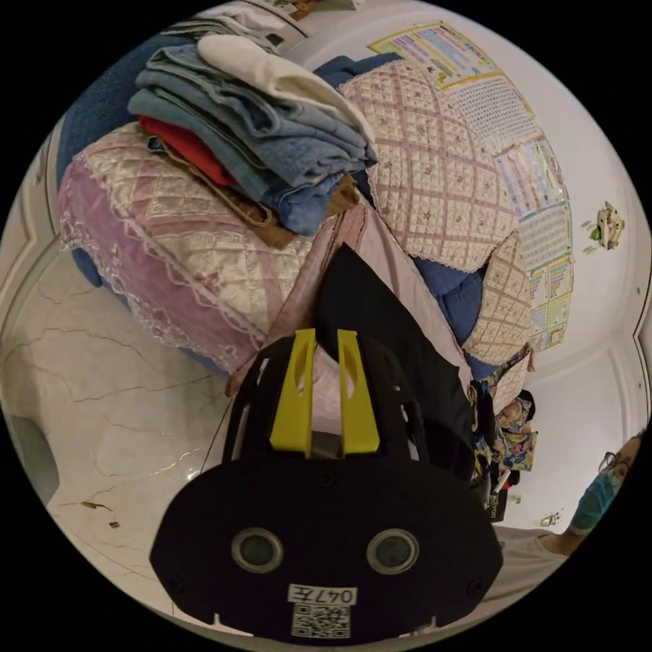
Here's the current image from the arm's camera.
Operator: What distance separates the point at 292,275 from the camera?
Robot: 0.433 m
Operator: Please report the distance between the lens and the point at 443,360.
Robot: 1.058 m
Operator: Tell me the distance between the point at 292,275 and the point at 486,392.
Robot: 2.363 m
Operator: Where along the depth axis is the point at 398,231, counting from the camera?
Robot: 1.095 m
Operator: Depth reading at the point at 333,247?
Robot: 0.559 m
